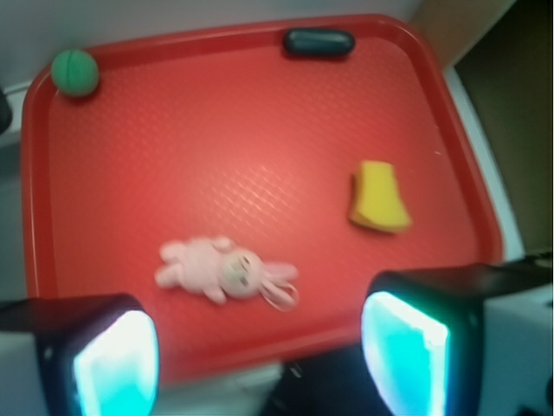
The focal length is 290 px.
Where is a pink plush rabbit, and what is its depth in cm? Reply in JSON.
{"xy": [212, 268], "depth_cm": 23.1}
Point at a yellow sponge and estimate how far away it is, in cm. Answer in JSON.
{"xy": [377, 208], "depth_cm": 25.1}
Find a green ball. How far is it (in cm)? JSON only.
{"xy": [74, 69], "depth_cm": 24.7}
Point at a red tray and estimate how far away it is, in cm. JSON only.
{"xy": [210, 133], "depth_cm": 27.1}
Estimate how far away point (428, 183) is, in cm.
27.6
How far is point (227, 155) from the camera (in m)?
0.268
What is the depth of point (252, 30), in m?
0.282
